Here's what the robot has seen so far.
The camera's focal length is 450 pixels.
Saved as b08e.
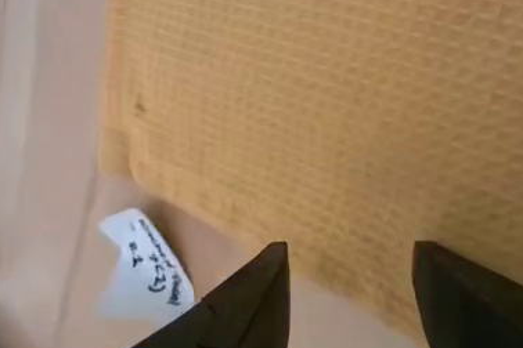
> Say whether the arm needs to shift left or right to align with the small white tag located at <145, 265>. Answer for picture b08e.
left
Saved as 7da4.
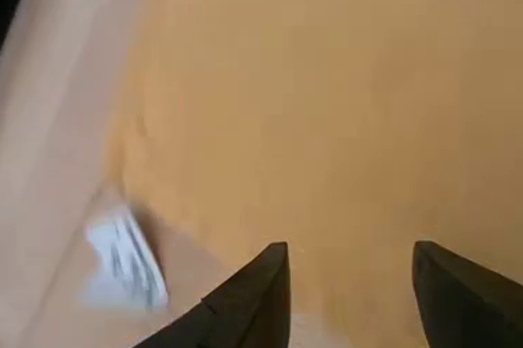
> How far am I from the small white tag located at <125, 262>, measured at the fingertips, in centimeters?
11.0
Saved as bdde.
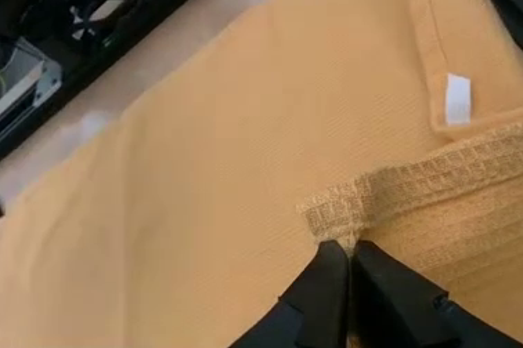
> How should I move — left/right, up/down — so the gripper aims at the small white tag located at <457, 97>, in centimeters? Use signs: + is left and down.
-6.7, -2.2
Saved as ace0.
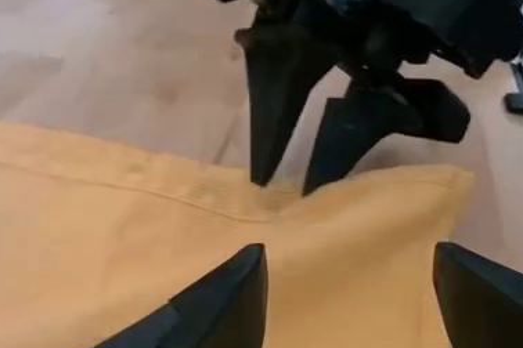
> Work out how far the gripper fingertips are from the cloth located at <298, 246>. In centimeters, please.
11.5
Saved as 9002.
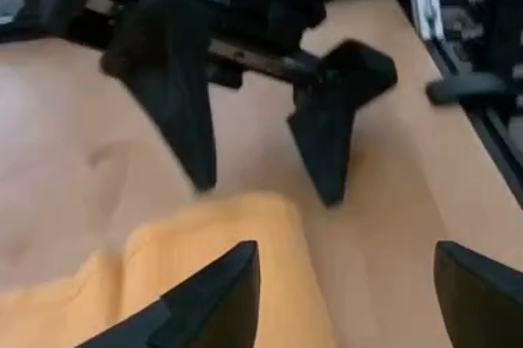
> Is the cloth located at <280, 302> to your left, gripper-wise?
Yes.
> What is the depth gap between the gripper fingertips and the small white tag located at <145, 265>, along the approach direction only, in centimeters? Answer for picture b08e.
5.4
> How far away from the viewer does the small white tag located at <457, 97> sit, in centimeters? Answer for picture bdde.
23.4
